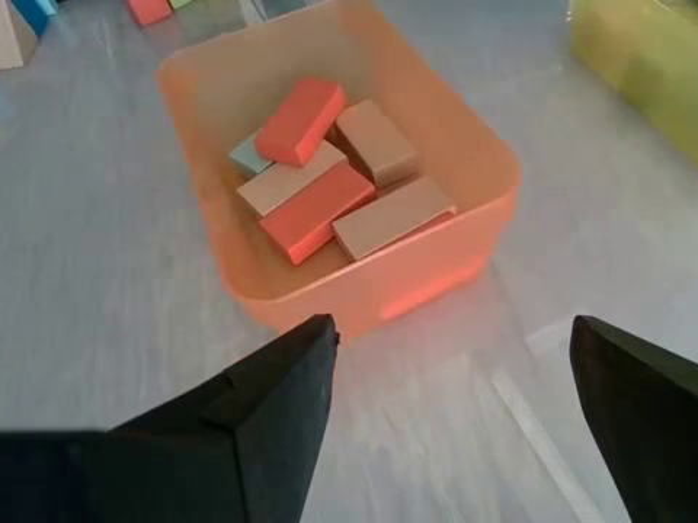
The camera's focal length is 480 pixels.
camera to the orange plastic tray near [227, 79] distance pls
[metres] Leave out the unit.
0.277
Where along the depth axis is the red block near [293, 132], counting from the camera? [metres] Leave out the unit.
0.269
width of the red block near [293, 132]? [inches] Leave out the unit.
1.3
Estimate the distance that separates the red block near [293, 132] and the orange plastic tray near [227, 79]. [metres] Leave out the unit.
0.054
